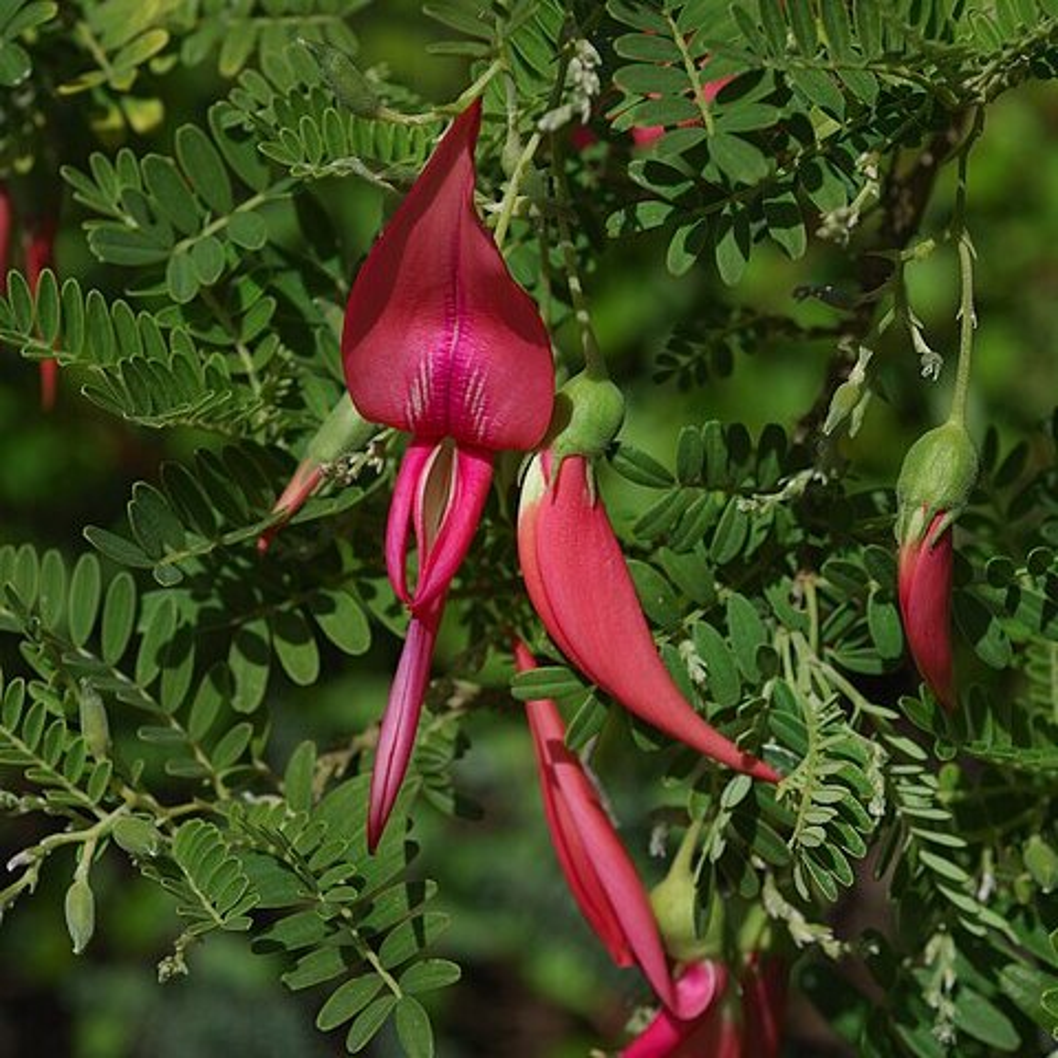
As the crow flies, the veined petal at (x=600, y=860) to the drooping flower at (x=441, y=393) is 2.4 inches.
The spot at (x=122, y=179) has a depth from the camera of 14.3 inches.
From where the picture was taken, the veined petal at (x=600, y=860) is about 13.3 inches away.
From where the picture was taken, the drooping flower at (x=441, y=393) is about 12.1 inches away.
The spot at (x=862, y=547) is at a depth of 13.6 inches.
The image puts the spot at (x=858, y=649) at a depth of 13.7 inches.
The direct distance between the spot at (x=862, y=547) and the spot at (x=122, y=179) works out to 3.8 inches.
